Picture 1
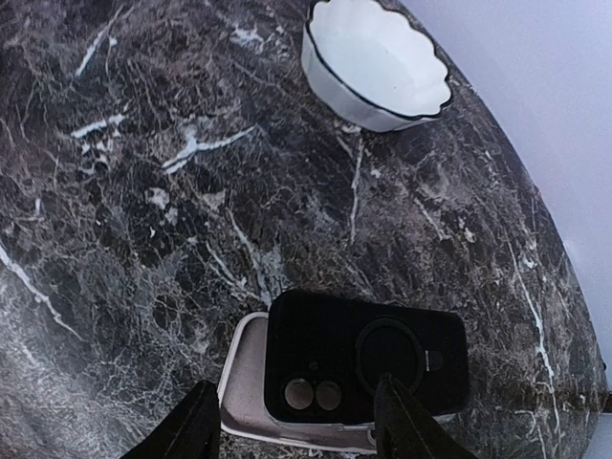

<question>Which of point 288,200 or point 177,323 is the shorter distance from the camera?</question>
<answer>Point 177,323.</answer>
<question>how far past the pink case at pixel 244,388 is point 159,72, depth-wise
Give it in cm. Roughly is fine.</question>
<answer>Around 3 centimeters.</answer>
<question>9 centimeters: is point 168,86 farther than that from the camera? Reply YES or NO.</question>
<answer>YES.</answer>
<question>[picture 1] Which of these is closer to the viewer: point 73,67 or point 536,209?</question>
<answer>Point 73,67.</answer>
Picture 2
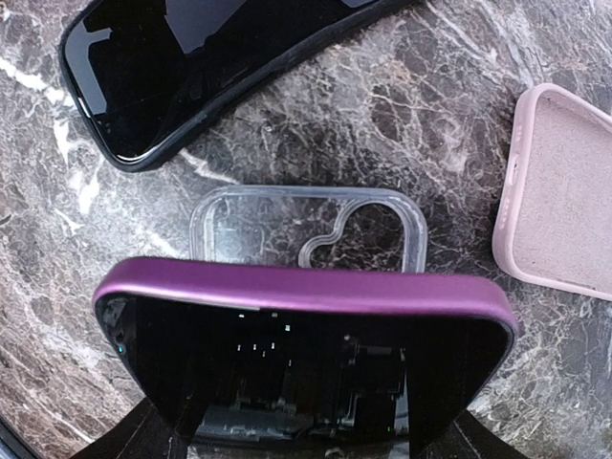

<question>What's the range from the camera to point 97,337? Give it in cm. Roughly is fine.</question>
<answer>Around 12 centimeters.</answer>
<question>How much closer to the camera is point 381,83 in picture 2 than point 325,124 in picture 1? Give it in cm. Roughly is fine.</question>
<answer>14 centimeters.</answer>
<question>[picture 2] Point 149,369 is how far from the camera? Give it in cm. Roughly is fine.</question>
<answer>Around 6 centimeters.</answer>
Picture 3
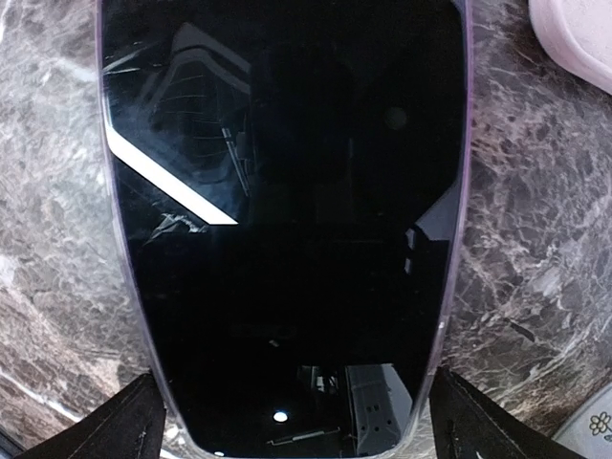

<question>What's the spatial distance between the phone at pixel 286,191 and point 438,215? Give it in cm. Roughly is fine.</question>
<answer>Around 4 centimeters.</answer>
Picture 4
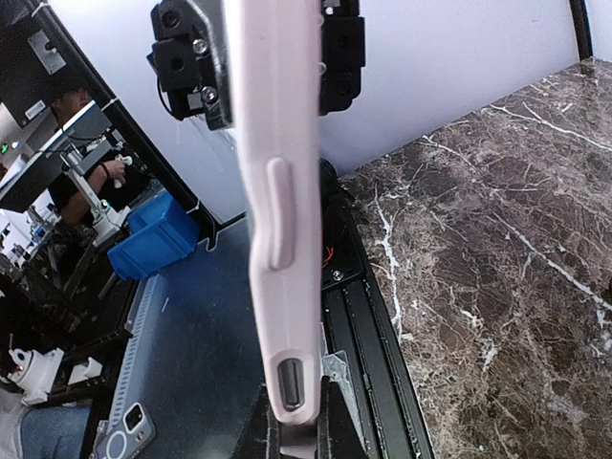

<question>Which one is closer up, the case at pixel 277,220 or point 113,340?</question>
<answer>The case at pixel 277,220.</answer>
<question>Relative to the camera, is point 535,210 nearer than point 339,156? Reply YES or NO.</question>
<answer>YES.</answer>
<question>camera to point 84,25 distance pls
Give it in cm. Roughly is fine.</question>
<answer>Around 43 centimeters.</answer>
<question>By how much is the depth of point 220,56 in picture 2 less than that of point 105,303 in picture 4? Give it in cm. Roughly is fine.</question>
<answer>258 centimeters.</answer>
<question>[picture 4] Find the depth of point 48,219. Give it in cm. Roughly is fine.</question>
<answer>Around 283 centimeters.</answer>
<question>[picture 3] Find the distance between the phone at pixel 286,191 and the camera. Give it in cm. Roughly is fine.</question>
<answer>Around 7 centimeters.</answer>
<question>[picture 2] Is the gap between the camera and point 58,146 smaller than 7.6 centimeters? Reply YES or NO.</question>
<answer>NO.</answer>
